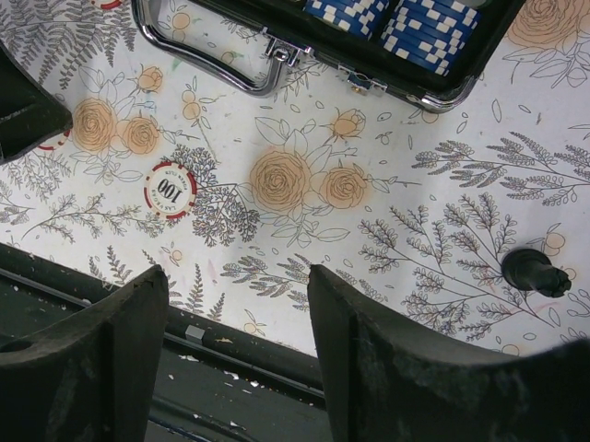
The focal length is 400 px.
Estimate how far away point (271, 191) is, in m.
0.266
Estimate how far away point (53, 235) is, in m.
0.319
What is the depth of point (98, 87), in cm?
29.3
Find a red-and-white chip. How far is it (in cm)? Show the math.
Position in the image: (169, 184)
Opposite edges: (153, 210), (187, 170)
Apparent span = √((187 - 153)² + (210 - 170)²) = 52 px
Actual span ≈ 3.9 cm
Depth = focal length · actual span / apparent span = 400 · 3.9 / 52 = 30.0 cm
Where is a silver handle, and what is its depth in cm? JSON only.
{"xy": [196, 57], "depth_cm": 26.2}
